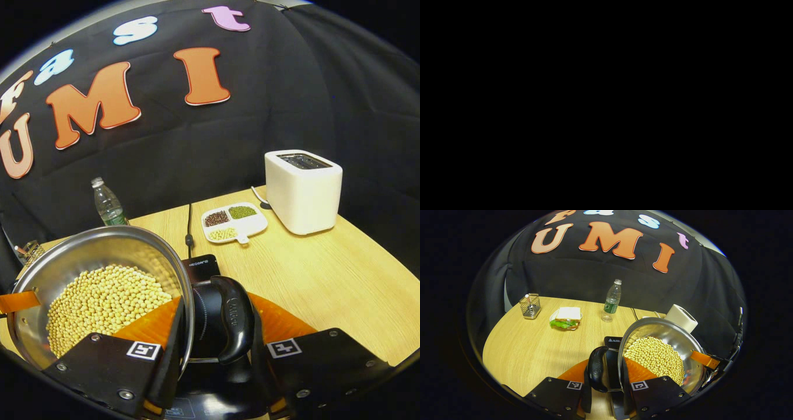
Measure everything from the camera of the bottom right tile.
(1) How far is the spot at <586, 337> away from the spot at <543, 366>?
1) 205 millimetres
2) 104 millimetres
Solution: 1
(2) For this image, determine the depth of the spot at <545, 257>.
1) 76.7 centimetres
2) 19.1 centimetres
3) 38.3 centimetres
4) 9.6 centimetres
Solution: 3
